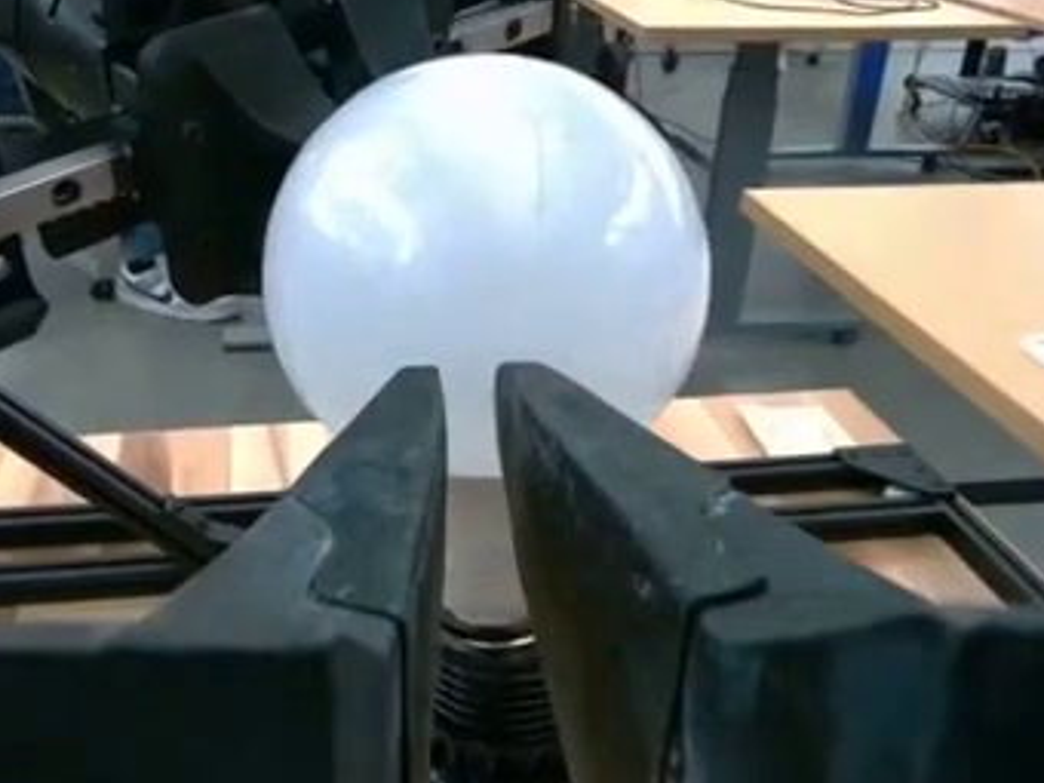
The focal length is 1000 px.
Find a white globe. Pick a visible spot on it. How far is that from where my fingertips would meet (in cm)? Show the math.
Where the fingertips would meet: at (474, 416), depth ≈ 10.9 cm
White globe: at (486, 241), depth ≈ 12.9 cm
Ahead = object depth − fingertip depth = 12.9 − 10.9 = 2.0 cm
Right of the fingertips ≈ 0.4 cm
Down from the fingertips ≈ -1.9 cm
Straight-line distance = √(ahead² + right² + down²) = √(2.0² + 0.4² + (-1.9)²) = 2.8 cm
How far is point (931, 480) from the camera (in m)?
0.707
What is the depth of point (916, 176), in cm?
313.5
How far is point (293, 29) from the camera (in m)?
0.204
